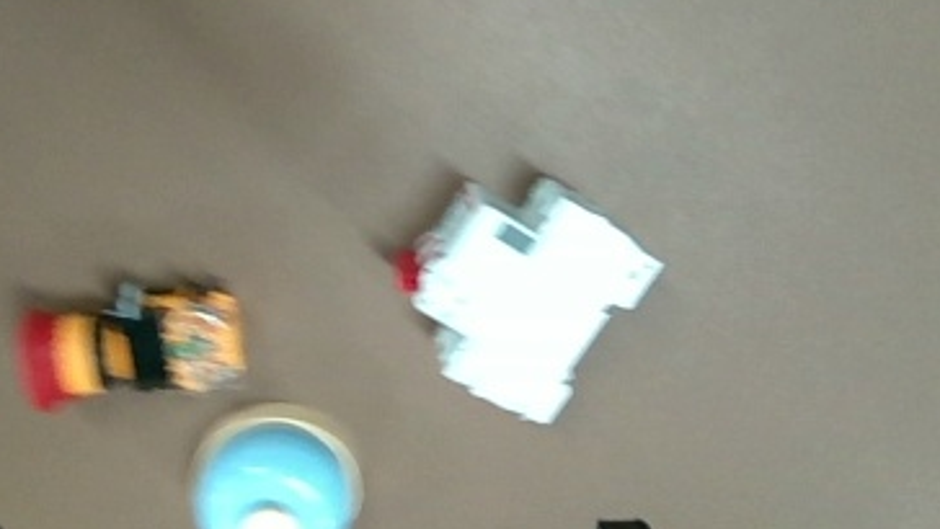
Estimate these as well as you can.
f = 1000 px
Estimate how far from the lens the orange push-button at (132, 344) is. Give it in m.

0.359 metres.

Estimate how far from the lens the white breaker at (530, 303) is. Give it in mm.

351 millimetres.

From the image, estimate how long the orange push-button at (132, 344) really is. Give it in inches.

3.2 inches.

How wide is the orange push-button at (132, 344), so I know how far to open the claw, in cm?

4.0 centimetres.

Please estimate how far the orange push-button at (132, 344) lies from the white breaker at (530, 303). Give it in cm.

14.2 centimetres.

